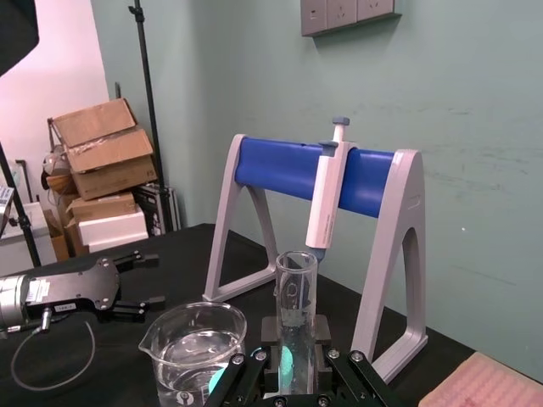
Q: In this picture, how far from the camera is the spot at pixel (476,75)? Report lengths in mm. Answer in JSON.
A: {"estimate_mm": 605}
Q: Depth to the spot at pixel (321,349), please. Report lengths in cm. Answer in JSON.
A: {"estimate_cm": 15.2}
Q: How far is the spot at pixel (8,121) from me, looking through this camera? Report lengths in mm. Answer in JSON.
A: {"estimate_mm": 2160}
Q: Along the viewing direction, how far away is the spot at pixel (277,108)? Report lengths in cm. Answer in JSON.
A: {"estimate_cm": 103.8}
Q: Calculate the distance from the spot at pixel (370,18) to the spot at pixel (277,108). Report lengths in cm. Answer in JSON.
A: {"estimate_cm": 39.7}
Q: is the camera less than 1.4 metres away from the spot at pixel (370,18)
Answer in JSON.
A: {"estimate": true}
